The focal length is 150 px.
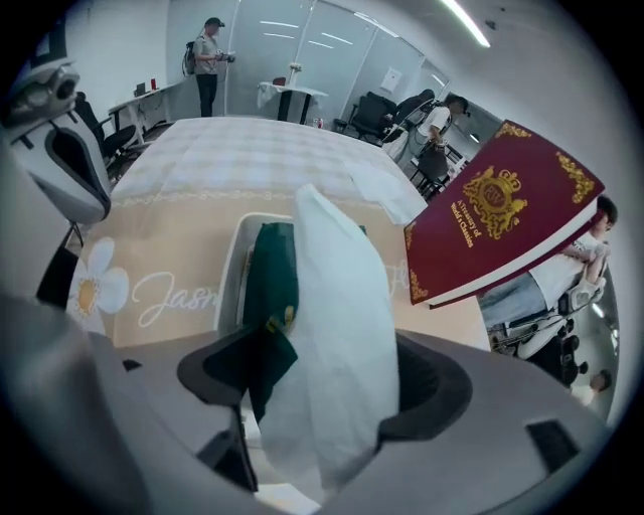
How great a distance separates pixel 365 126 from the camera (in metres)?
2.239

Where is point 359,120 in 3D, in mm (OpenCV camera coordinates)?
(725, -2475, 2193)

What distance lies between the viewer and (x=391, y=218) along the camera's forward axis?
300mm

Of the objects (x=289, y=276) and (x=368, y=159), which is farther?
(x=368, y=159)

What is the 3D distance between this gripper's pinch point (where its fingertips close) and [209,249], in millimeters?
151

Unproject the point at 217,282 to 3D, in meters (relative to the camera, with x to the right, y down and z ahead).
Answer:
(-0.113, 0.030, 0.148)

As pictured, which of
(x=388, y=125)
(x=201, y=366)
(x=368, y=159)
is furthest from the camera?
(x=388, y=125)

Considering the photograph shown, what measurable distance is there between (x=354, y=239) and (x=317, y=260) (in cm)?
2.1

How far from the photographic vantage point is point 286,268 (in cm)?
8.0

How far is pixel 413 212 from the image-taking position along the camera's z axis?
342 mm

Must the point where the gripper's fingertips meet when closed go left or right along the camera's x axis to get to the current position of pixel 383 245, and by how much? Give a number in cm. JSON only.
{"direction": "right", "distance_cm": 11.8}

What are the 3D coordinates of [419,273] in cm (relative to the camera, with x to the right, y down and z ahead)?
(15.7, 2.9, 21.6)

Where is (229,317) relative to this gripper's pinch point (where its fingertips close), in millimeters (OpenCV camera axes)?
(-77, 5, 18)

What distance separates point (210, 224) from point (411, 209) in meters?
0.421

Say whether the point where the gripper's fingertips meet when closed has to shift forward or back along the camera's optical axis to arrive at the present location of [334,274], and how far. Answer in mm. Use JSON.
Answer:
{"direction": "back", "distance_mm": 46}

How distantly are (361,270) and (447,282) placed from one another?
0.177 m

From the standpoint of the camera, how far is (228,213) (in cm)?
19.2

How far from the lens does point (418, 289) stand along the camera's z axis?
0.208 meters

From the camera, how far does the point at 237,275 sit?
5.51 inches

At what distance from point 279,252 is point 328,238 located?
3.4 cm

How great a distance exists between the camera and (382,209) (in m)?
0.307

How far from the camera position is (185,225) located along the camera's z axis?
163 millimetres

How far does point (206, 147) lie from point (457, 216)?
1.625 ft

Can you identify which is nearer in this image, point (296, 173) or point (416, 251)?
point (416, 251)

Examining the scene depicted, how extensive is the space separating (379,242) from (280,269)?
8.42 inches

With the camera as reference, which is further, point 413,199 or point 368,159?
point 368,159

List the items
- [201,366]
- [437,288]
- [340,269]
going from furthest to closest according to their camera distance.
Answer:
[437,288], [340,269], [201,366]
